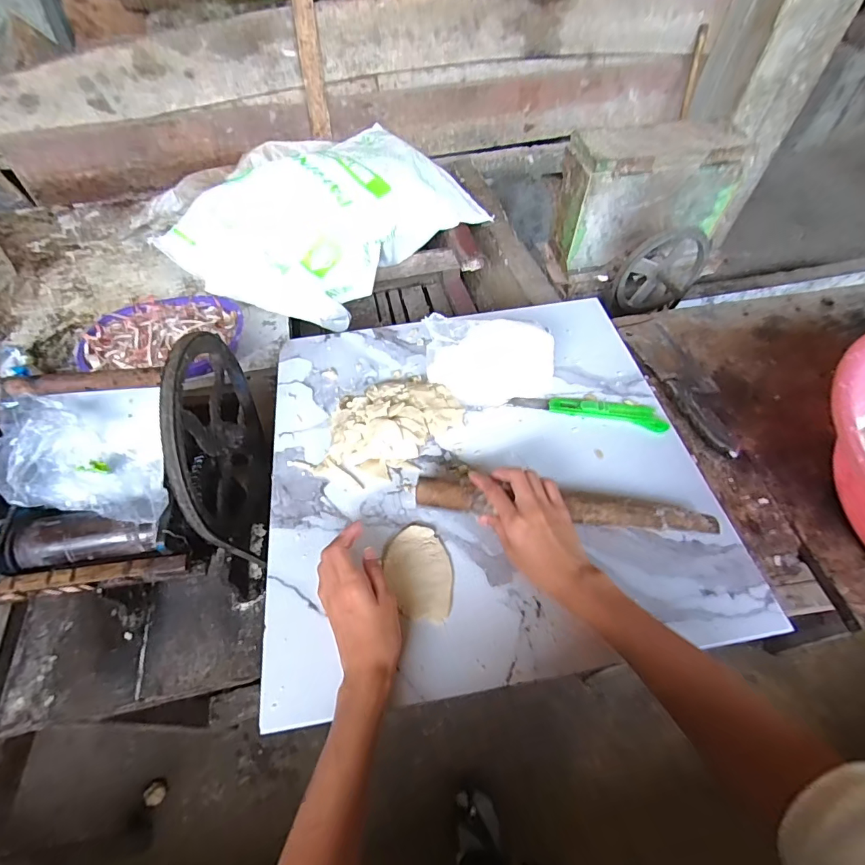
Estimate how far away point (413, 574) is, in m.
0.46
